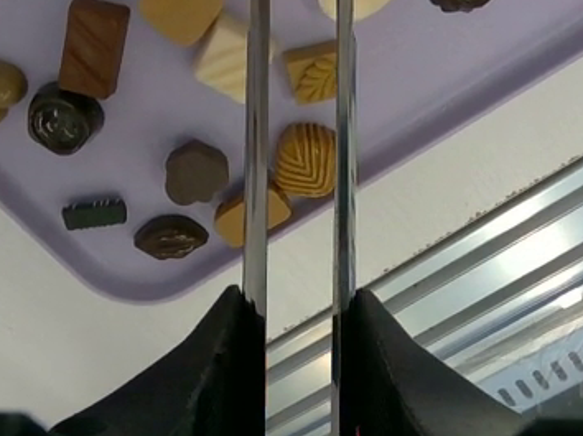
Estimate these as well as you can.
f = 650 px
The breadth of the brown chocolate near (97, 23) is about 20 millimeters.
The object referred to as the brown chocolate near (97, 23) is roughly 34 millimeters long.
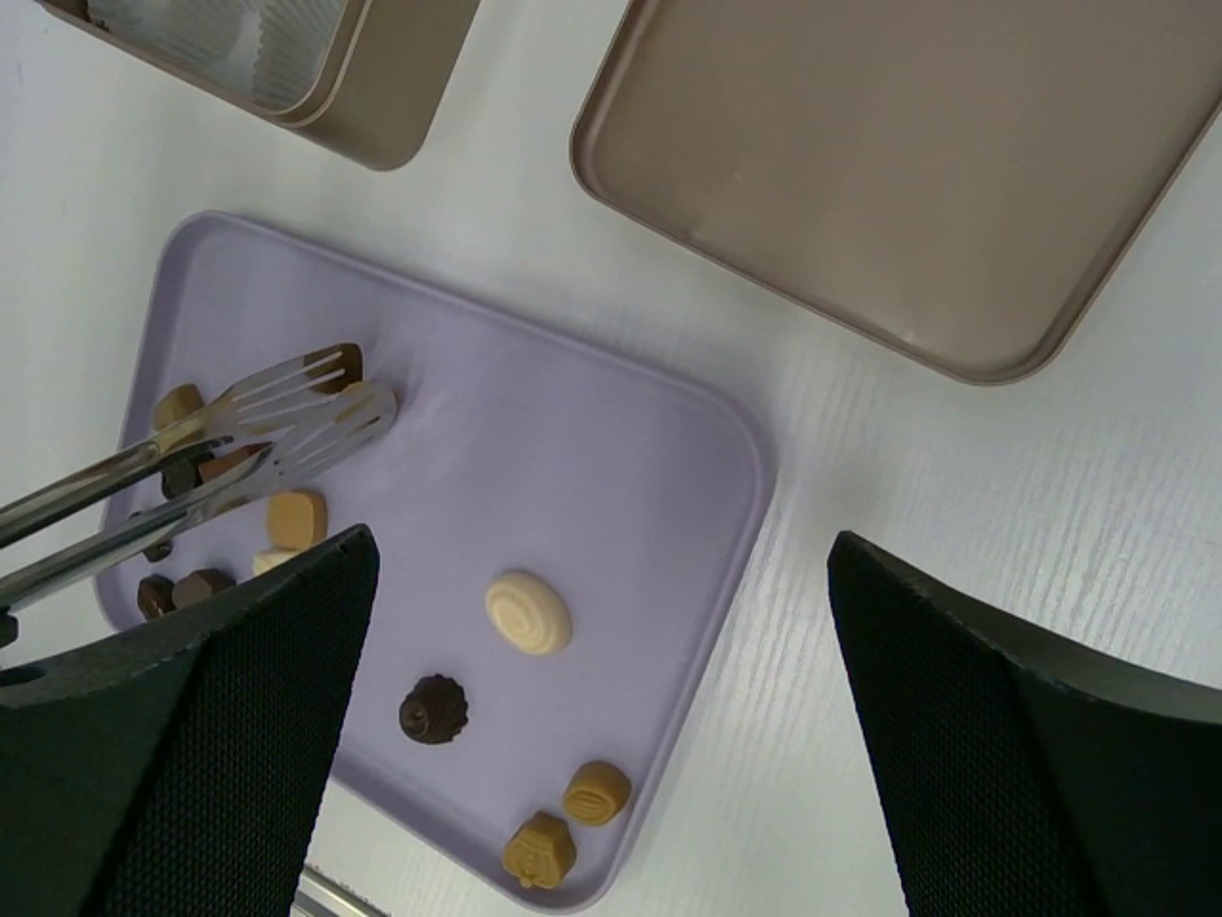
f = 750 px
The breadth of the dark brown chocolate near (430, 715) is about 27 millimeters.
